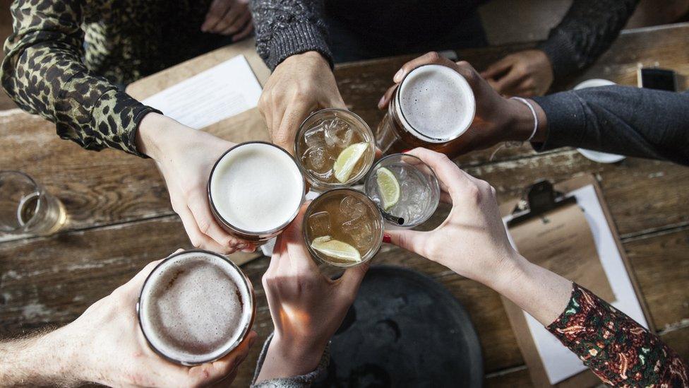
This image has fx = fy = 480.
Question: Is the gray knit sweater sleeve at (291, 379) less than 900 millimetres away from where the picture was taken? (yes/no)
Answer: yes

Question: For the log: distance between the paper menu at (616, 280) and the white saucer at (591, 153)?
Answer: roughly 205 millimetres

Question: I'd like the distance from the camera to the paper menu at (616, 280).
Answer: roughly 747 millimetres

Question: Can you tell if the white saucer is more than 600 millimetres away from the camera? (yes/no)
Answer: yes

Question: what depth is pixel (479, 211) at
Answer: roughly 538 millimetres

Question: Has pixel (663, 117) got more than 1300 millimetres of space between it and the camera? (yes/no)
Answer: no

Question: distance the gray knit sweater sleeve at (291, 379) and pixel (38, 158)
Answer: roughly 505 millimetres

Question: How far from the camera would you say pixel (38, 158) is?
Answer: roughly 707 millimetres

